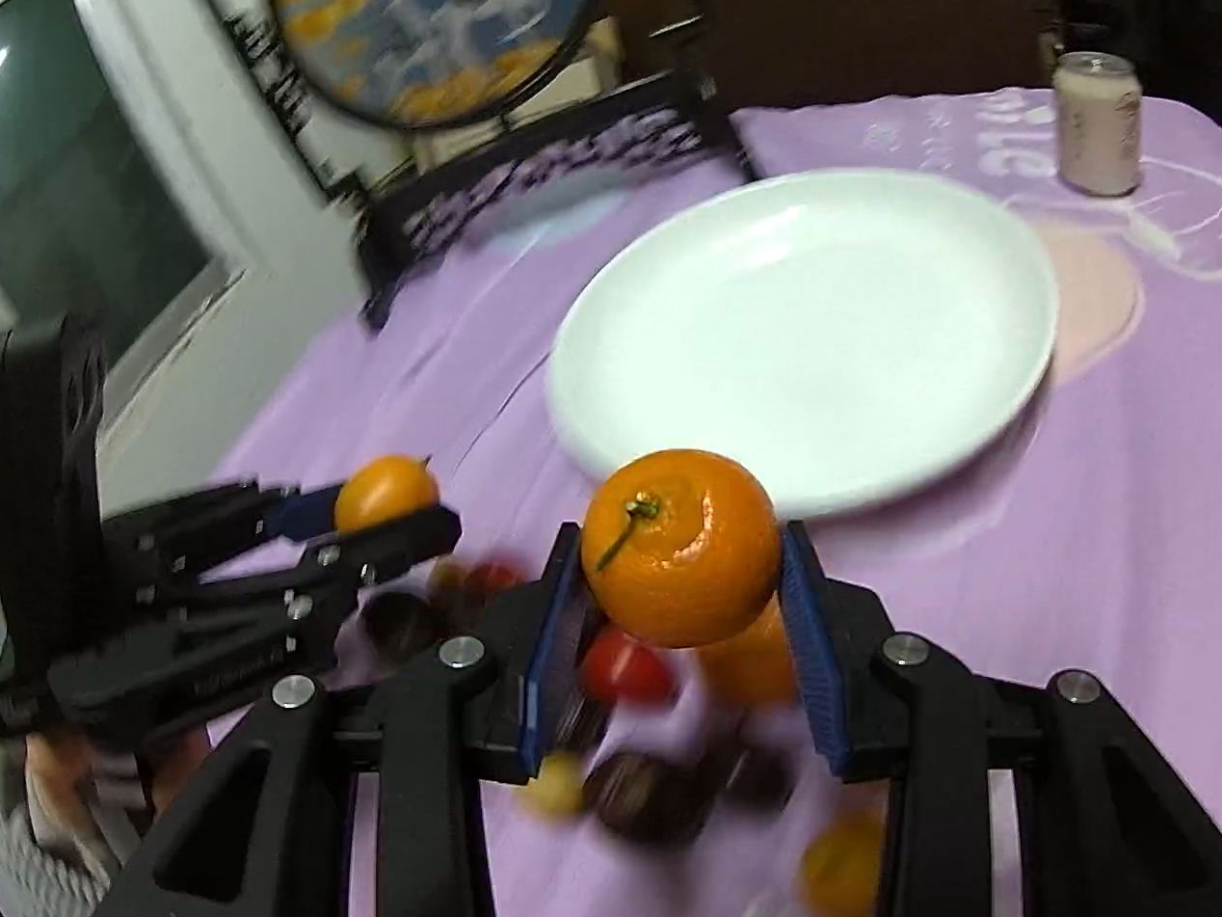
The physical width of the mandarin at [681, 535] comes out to 0.038 m.
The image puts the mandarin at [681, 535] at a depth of 0.106 m.
